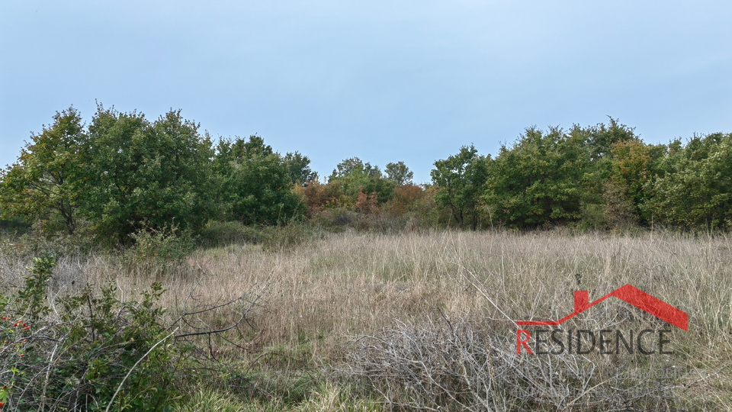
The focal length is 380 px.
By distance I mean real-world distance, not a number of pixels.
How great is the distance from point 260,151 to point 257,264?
18.5 meters

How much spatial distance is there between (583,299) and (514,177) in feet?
54.2

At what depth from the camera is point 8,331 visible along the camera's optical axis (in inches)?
85.7

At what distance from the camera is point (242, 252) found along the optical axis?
1110 centimetres

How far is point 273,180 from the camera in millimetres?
21625

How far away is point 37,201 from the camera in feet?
44.6

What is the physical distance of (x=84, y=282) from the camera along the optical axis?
6477 mm

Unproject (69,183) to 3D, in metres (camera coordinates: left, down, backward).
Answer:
(10.15, -0.77, -13.05)

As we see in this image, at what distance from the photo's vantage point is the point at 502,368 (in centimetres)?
287

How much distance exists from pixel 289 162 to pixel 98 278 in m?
16.6

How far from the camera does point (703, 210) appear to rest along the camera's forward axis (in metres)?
14.9

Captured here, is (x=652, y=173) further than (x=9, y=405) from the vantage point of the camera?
Yes

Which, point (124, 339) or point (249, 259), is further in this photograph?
point (249, 259)

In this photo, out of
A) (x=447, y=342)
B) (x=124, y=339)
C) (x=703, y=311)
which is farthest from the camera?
(x=703, y=311)

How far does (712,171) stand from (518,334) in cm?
1690

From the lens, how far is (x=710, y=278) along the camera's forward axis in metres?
4.86

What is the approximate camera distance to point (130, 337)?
2.69 m

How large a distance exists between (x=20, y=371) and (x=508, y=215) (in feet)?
64.2

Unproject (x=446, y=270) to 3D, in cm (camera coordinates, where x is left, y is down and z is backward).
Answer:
(-142, 114, -673)

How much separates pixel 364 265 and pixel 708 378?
19.8 ft

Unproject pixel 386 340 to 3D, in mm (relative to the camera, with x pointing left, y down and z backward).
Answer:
(-184, 1228, -3486)

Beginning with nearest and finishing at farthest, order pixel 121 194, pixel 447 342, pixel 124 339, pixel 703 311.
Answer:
pixel 124 339, pixel 447 342, pixel 703 311, pixel 121 194

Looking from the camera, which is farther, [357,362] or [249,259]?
[249,259]
